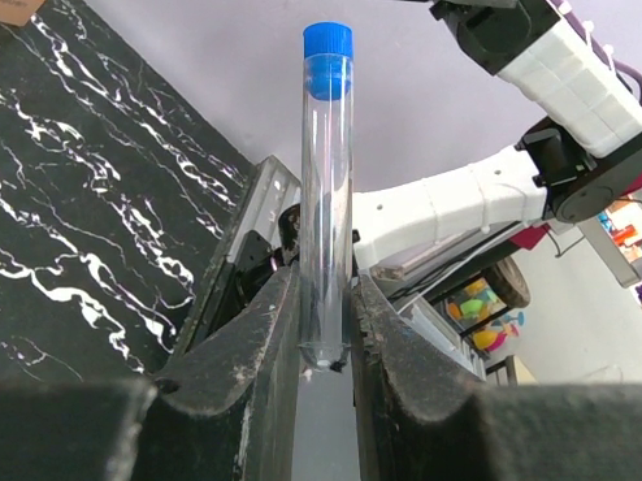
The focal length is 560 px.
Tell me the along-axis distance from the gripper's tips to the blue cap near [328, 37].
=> approximately 3.9 cm
